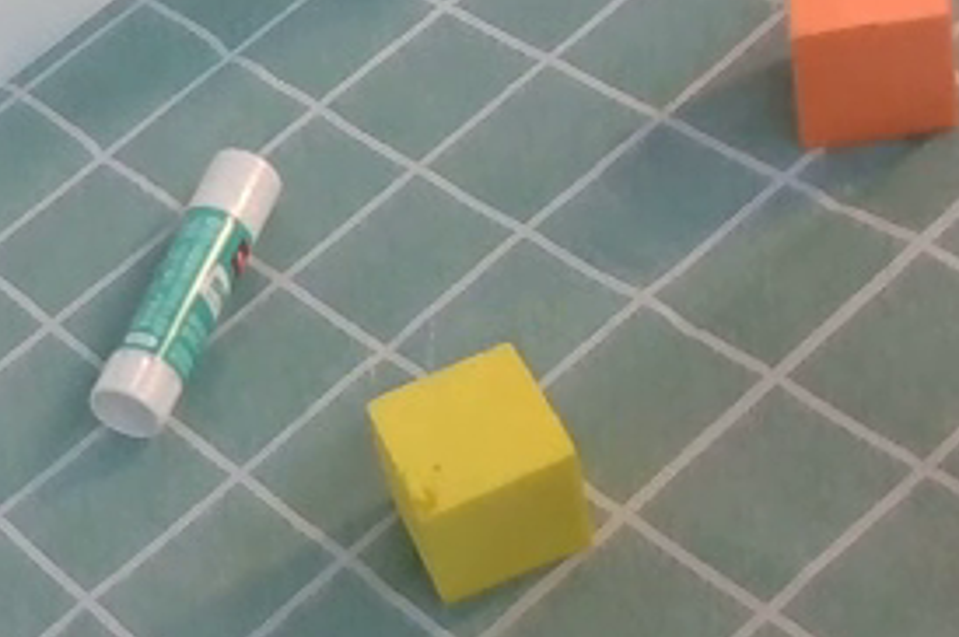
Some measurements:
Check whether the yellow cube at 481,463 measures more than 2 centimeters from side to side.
Yes
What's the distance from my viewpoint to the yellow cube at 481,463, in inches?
About 17.4 inches
